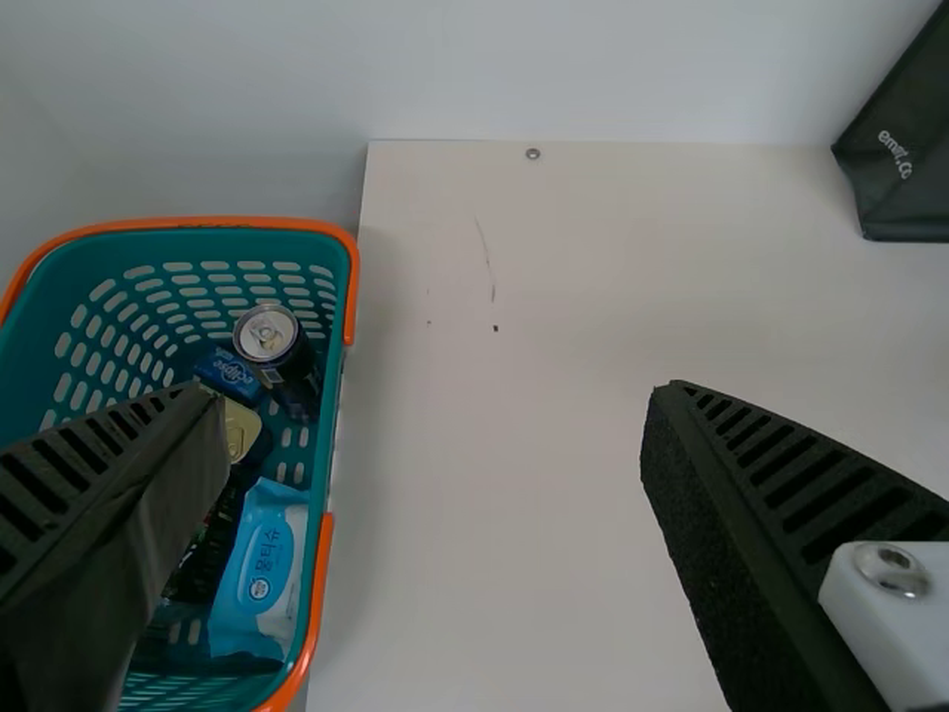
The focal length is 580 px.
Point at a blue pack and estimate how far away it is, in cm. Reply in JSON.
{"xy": [223, 370], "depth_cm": 61.1}
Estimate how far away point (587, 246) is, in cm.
54.7
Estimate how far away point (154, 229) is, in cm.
50.2
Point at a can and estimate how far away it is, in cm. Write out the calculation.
Pixel: (272, 341)
Edge pixels: (261, 380), (309, 343)
Apparent span = sqrt((309 - 261)**2 + (380 - 343)**2) = 61 px
True span ~ 5.2 cm
Depth = focal length * true span / apparent span = 580 * 5.2 / 61 = 49.4 cm
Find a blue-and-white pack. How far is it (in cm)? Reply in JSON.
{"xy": [252, 619], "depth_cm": 47.6}
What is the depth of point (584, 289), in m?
0.525
